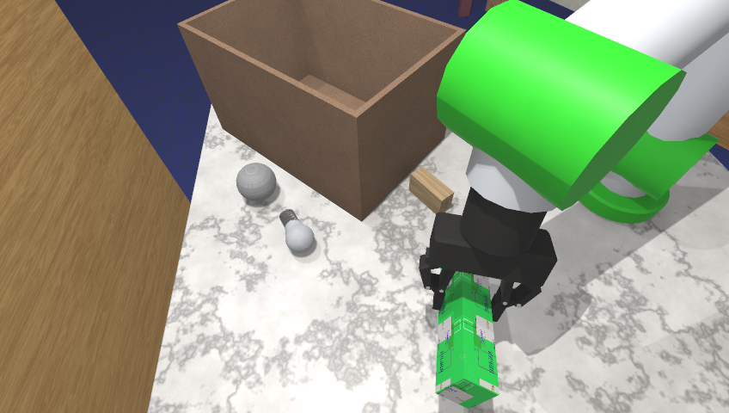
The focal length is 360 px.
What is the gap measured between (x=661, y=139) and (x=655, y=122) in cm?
2.5

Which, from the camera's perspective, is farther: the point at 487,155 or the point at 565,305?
the point at 565,305

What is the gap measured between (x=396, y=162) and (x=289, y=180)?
207mm

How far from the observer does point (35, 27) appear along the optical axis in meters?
0.722

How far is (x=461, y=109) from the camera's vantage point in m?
0.265

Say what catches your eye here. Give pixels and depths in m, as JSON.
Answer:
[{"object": "block", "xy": [430, 190], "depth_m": 0.591}, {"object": "box", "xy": [466, 342], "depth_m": 0.364}, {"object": "ball", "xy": [256, 181], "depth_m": 0.591}, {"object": "bulb", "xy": [297, 232], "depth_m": 0.545}]

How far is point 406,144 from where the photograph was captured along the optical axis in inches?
23.21

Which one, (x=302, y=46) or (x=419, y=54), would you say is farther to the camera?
(x=302, y=46)

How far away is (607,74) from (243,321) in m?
0.495

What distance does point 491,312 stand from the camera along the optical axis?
413 millimetres

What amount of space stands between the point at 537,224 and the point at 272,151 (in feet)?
1.611

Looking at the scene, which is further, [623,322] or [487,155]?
[623,322]

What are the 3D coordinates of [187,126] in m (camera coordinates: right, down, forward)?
(-0.930, -0.419, 1.900)

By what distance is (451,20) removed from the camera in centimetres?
251.9

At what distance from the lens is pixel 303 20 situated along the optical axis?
75.7cm

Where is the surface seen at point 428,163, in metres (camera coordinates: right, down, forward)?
(0.122, -0.083, 0.686)

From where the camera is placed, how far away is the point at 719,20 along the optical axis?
0.240m

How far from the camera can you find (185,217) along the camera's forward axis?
1300 mm
